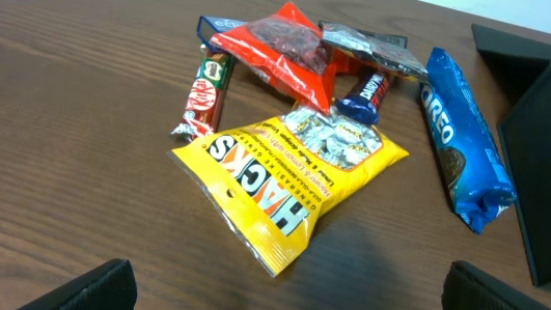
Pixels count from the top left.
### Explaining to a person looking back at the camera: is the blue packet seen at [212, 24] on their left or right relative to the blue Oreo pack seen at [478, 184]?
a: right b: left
a

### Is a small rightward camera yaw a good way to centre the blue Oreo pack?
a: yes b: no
a

